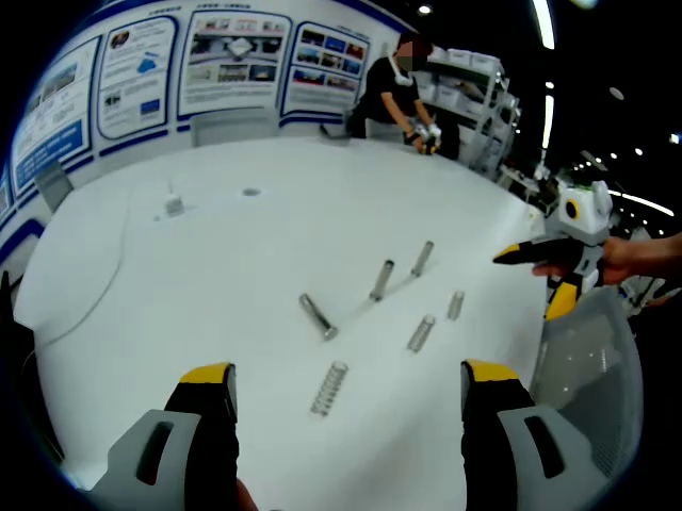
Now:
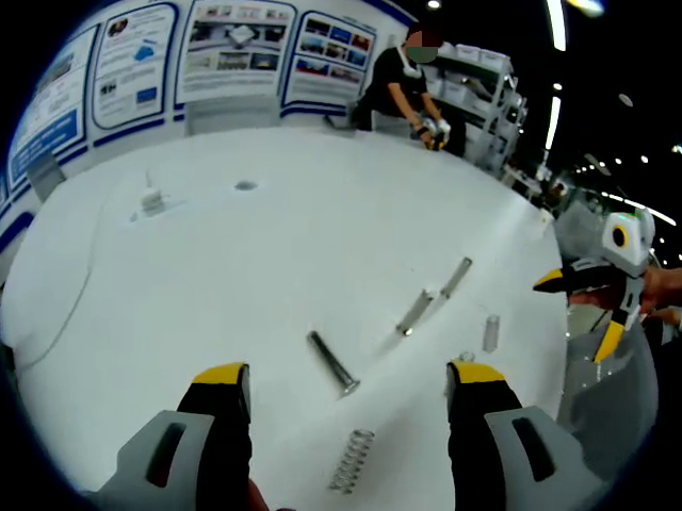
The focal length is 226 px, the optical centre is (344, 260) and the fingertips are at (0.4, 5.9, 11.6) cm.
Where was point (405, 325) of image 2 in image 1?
[378, 293]
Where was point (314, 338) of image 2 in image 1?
[305, 298]
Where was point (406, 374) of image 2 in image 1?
[377, 328]
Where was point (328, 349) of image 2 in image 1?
[315, 305]
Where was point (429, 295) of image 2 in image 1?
[391, 265]
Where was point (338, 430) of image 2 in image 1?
[320, 364]
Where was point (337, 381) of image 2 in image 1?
[321, 328]
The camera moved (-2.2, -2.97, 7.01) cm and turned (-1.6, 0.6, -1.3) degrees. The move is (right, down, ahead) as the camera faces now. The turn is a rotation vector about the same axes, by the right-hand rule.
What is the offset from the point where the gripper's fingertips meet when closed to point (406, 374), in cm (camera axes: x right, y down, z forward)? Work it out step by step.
Match in image 1: (377, 328)
Lens distortion: too large to triangulate
Estimated depth ≈ 17.5 cm
Right of the camera ≈ 5.4 cm
Down from the camera ≈ 10.0 cm
From the fingertips = (right, down, depth) − fingertips = (5.4, 10.0, 17.5) − (0.4, 5.9, 11.6) = (5.0, 4.1, 5.9) cm
Between the fingers? no
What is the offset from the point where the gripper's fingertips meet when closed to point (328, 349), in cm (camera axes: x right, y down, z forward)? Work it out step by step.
Match in image 1: (315, 305)
Lens distortion: too large to triangulate
Estimated depth ≈ 17.0 cm
Right of the camera ≈ -1.2 cm
Down from the camera ≈ 7.1 cm
From the fingertips = (right, down, depth) − fingertips = (-1.2, 7.1, 17.0) − (0.4, 5.9, 11.6) = (-1.6, 1.2, 5.4) cm
Between the fingers? no
